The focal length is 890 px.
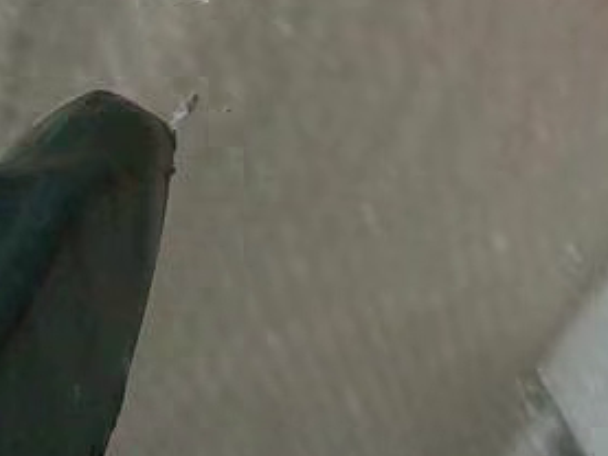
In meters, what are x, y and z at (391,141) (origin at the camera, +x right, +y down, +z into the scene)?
(0.025, -0.024, 0.248)

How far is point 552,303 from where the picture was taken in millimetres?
366

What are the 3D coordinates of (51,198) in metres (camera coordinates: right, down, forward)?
(-0.020, -0.003, 0.072)

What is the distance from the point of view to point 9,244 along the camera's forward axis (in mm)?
68

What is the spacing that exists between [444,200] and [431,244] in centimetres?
2.0

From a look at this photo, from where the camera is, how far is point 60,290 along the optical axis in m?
0.070

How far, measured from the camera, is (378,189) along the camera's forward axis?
10.25 inches

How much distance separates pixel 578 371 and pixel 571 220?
0.118 m

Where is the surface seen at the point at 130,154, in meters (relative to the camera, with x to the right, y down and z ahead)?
(-0.016, -0.007, 0.086)

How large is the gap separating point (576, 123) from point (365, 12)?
104mm

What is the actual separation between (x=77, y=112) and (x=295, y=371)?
9.09 inches

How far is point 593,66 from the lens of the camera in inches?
10.35

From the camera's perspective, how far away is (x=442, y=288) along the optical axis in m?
0.317

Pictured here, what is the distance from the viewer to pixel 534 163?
0.937ft

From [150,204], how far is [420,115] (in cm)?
16.2

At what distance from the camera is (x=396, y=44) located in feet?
0.730

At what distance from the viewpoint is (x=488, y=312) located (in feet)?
1.139
